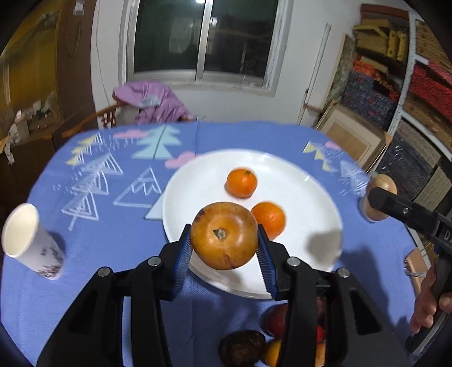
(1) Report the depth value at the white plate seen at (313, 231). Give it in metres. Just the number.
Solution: 0.233
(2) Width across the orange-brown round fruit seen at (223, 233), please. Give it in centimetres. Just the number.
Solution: 4.1
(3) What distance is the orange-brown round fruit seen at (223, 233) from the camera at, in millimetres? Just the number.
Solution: 97
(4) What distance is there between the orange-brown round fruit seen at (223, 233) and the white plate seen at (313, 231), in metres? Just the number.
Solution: 0.197
